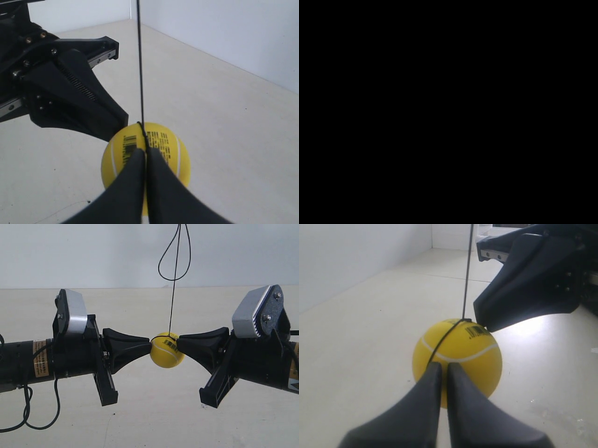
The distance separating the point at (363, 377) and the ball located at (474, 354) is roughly 29.5 cm.
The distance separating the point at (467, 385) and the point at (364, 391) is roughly 29.9 cm.
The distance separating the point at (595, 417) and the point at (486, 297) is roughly 26.6 cm.
